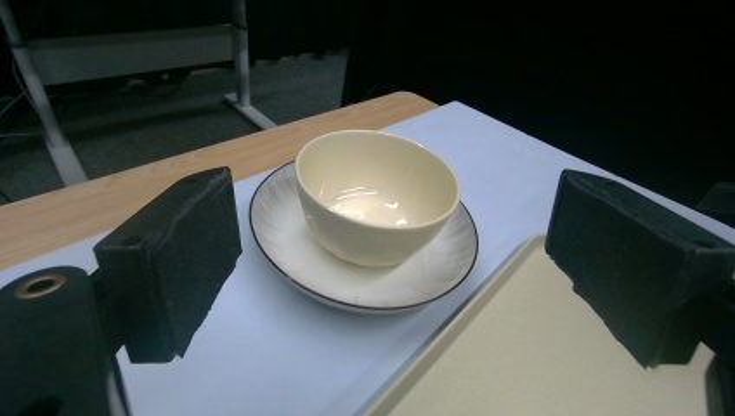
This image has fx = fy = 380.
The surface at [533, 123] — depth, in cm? approximately 76.3 centimetres
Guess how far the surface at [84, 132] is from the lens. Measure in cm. approximately 152.3 centimetres
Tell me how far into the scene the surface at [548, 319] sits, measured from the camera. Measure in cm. approximately 28.3 centimetres
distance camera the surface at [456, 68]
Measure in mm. approximately 890 millimetres
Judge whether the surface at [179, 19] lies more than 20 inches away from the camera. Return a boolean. true
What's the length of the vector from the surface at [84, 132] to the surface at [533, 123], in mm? approximately 1682 millimetres
